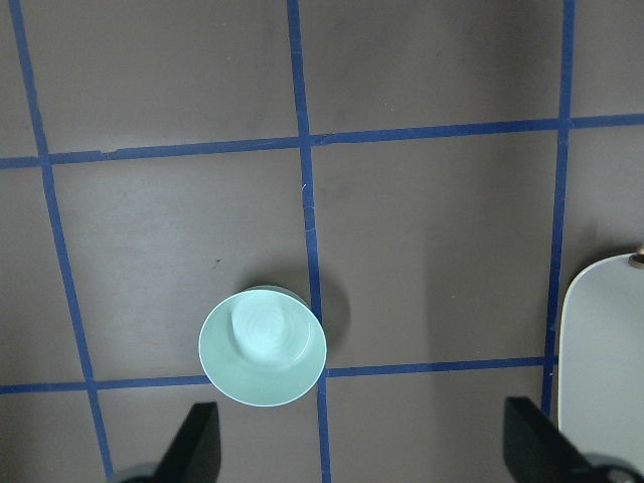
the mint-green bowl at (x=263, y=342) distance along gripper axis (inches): 12.2
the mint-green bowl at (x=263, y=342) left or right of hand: left
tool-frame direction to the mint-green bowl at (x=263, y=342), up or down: down
